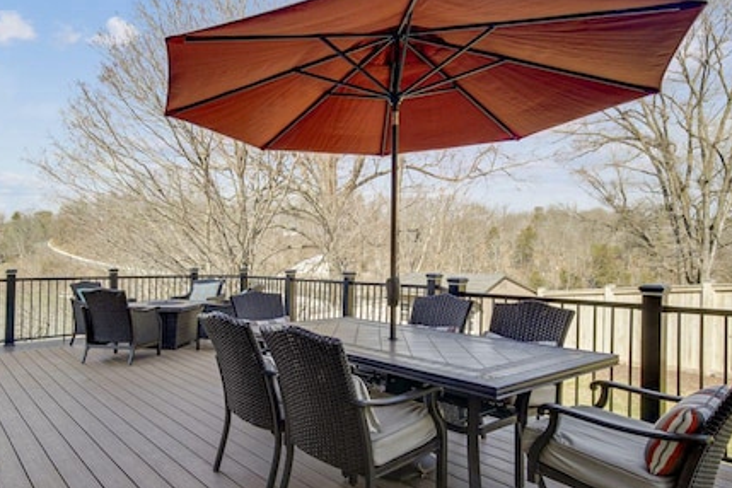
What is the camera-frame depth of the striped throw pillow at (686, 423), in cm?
168.9
